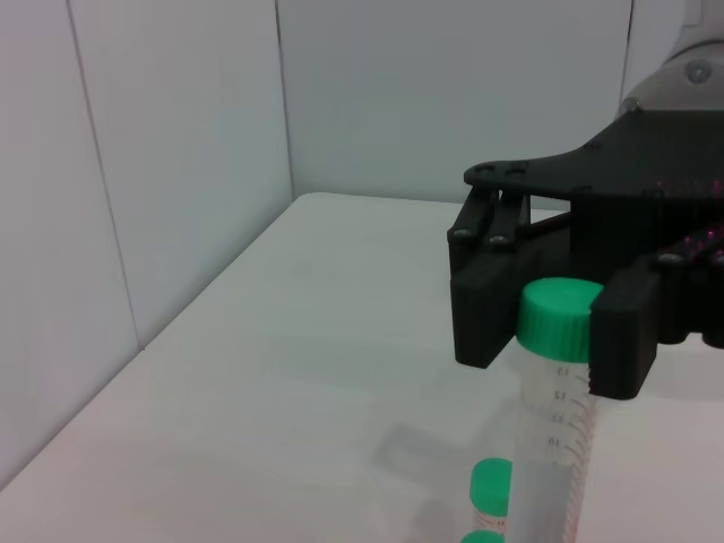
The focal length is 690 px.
Between the surface at <37, 84> and the surface at <287, 182>, how much farther out is the latter, in m?
Answer: Approx. 0.456 m.
Between the surface at <201, 59> and the surface at <385, 35>, how much farther out is the latter, in m?
Answer: Approx. 0.157 m.
Between the surface at <189, 69> and the surface at <236, 167>, how much farther out is the latter, in m?
Answer: Approx. 0.117 m.
depth of the surface at <411, 338>
In m, please.
Answer: Approx. 0.586 m.
Now find how far the surface at <236, 167> is from the surface at <411, 338>. In m, please.
Answer: Approx. 0.286 m.
